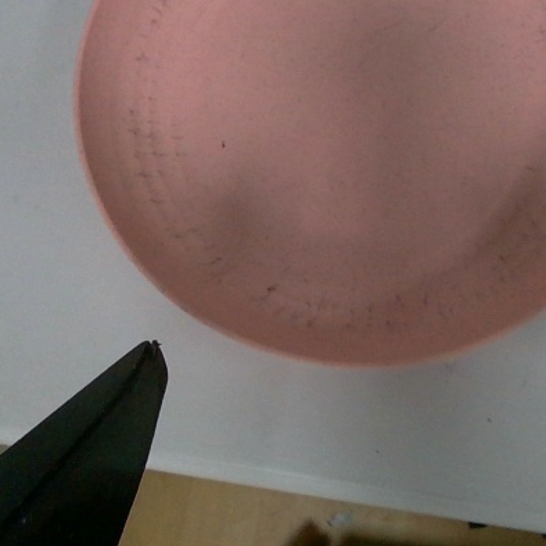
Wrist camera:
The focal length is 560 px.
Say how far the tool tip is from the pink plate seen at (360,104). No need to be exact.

16 centimeters

